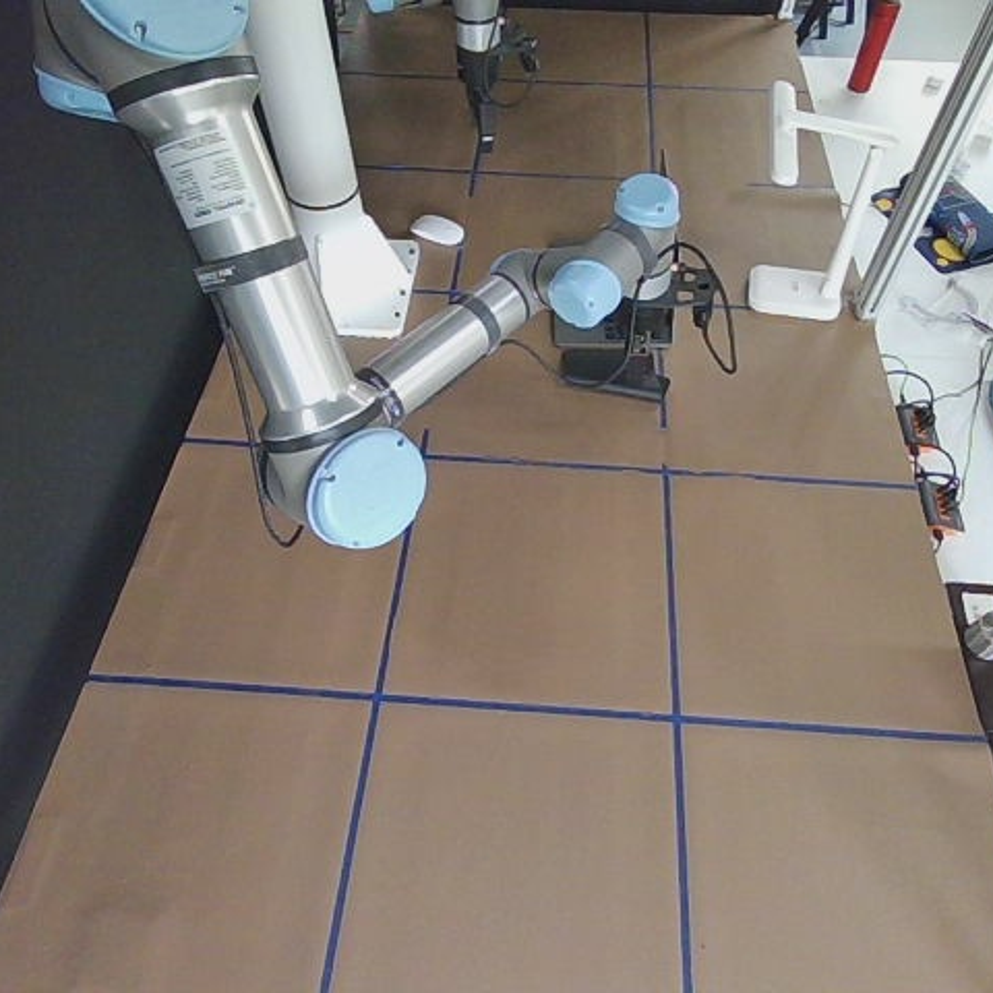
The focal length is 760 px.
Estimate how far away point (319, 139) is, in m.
1.179
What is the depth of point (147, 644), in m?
1.064
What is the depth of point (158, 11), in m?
0.524
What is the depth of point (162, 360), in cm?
137.4
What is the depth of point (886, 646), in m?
1.065
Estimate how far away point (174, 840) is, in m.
0.923
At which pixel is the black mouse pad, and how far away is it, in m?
(638, 375), 1.099 m
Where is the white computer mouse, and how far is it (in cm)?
(437, 228), 156.7 cm
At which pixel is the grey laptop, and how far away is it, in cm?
(642, 319), 104.3 cm
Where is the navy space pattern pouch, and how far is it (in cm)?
(956, 230), 172.6 cm
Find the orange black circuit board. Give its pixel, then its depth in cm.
(917, 420), 138.3 cm
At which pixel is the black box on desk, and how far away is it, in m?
(991, 636), 1.079 m
